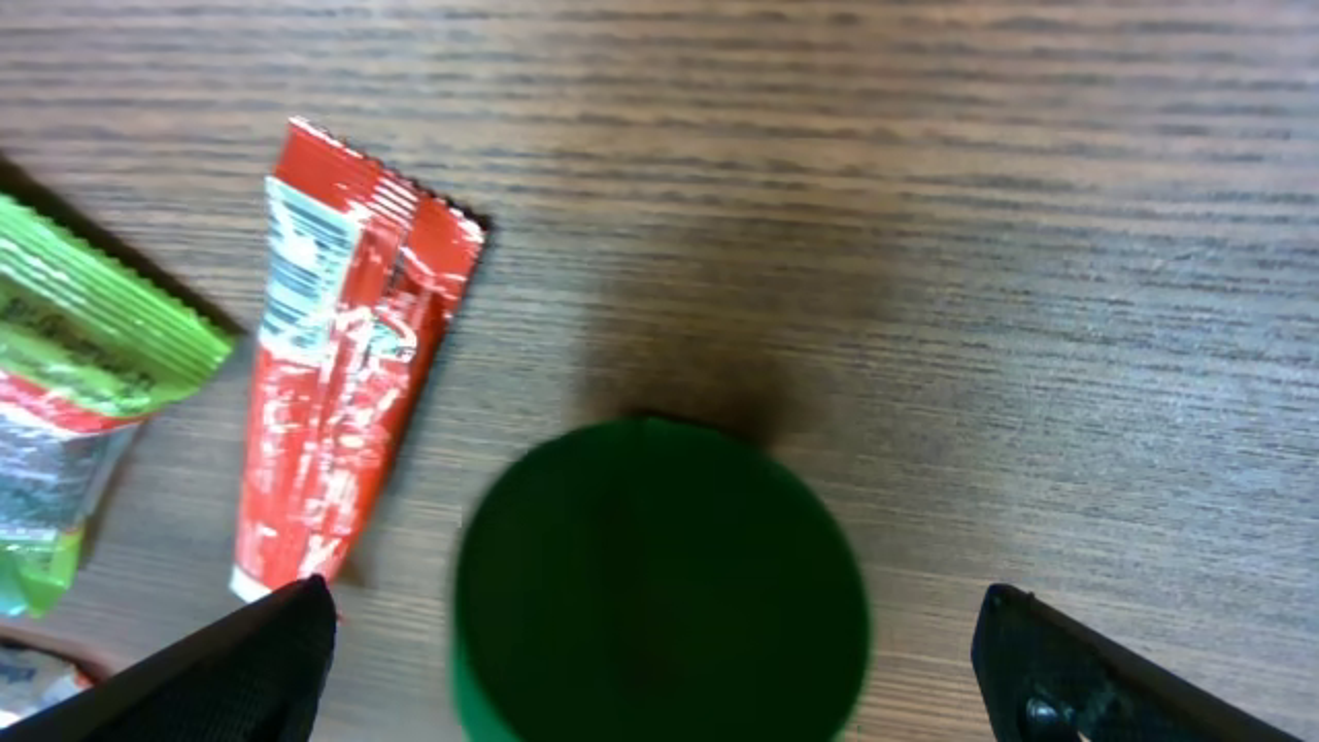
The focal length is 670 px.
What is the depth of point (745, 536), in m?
0.099
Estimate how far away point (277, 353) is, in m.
0.124
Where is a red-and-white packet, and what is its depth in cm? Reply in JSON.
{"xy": [374, 244], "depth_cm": 11.0}
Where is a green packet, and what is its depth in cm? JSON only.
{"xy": [112, 349], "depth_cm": 12.9}
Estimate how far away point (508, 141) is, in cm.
10.0
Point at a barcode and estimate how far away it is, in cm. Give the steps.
Position in the image: (314, 235)
Edge pixels: (271, 269), (345, 272)
Size in pixels = sqrt((345 - 271)^2 + (272 - 269)^2) = 74 px
Real size: about 1.3 cm
Depth = focal length * real size / size in pixels = 670 * 1.3 / 74 = 11.8 cm
